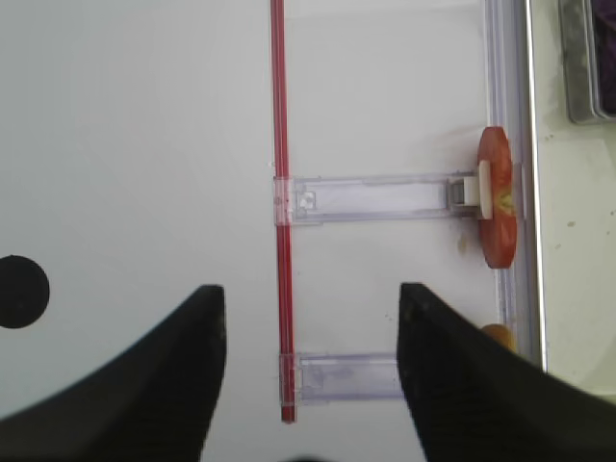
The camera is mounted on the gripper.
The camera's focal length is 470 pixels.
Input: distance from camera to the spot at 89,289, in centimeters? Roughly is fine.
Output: ~38 cm
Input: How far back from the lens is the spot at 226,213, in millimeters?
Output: ~376 mm
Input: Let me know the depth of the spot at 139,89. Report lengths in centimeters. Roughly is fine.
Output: ~38 cm
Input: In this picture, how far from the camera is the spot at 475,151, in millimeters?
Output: ~361 mm
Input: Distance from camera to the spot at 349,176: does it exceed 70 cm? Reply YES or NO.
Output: NO
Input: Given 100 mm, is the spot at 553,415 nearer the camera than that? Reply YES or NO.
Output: YES
